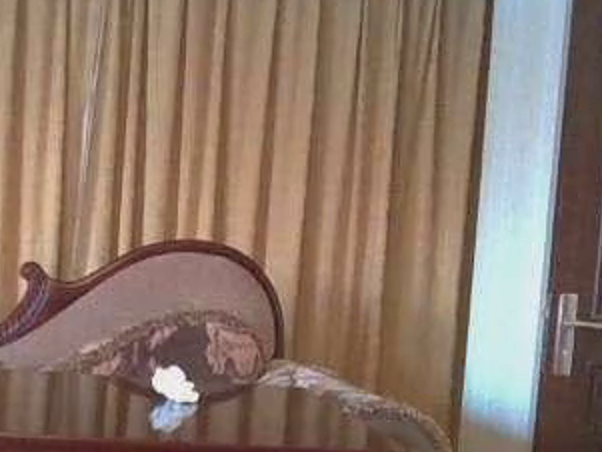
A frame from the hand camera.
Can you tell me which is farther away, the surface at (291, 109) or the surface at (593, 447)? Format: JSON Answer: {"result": "surface at (291, 109)"}
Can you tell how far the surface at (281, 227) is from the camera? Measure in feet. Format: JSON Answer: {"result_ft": 10.3}
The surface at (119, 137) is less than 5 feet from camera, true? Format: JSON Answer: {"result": false}
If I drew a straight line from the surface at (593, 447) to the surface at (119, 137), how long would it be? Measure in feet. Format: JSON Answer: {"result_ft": 6.2}
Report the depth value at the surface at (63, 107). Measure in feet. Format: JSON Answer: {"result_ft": 9.4}
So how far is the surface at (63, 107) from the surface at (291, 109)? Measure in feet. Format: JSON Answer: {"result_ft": 2.9}
